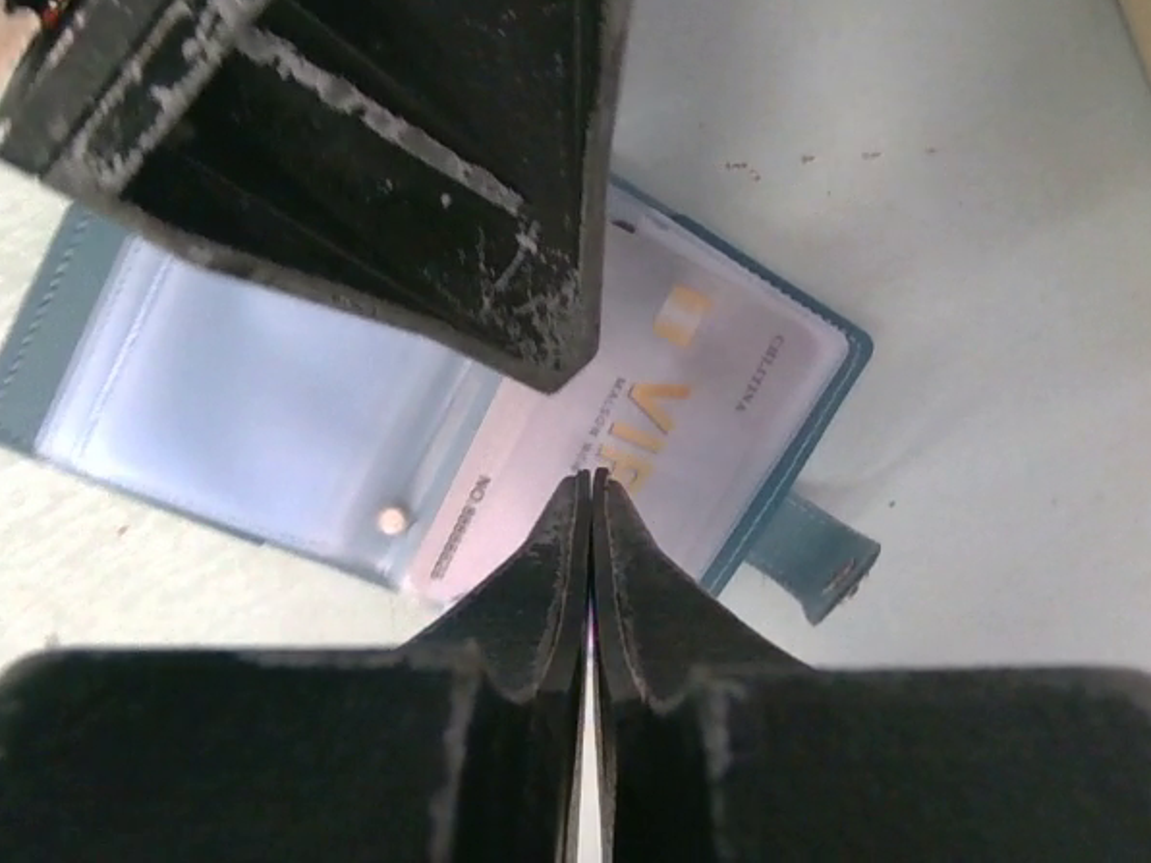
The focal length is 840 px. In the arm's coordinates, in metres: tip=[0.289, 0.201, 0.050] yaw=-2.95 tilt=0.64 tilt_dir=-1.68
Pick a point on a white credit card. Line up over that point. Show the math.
White credit card: at (684, 410)
Spot straight below the gripper: (565, 450)
Gap right in the picture ≈ 0.026 m
Gap up in the picture ≈ 0.006 m
Picture right, in the arm's axes = (cos(yaw), sin(yaw)) = (cos(-2.95), sin(-2.95)) = (-0.982, -0.190)
Picture up, in the arm's axes = (-sin(yaw), cos(yaw)) = (0.190, -0.982)
Move = gap right × picture right + gap up × picture up = 0.026 × (-0.982, -0.190) + 0.006 × (0.190, -0.982) = (-0.024, -0.011) m
Goal = tip + move = (0.289, 0.201) + (-0.024, -0.011) = (0.265, 0.190) m
Distance to move = √((-0.024)² + (-0.011)²) = 0.026 m
Lined up before moving (within 0.02 m)? 0.026 ≥ 0.02, so no
